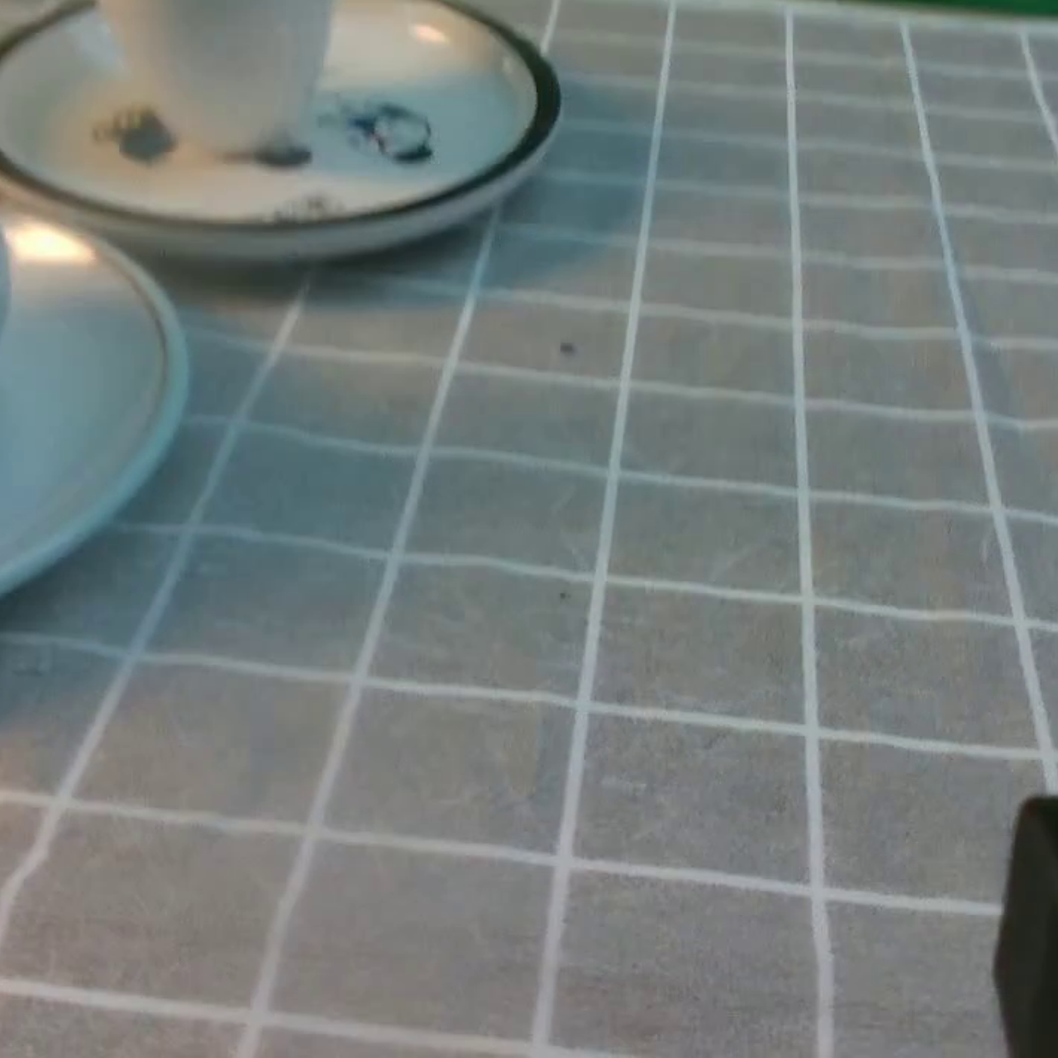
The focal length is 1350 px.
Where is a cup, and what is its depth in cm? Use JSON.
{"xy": [222, 42], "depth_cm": 40.0}
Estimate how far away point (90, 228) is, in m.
0.382
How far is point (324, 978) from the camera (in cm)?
23.2
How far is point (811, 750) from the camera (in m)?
0.275
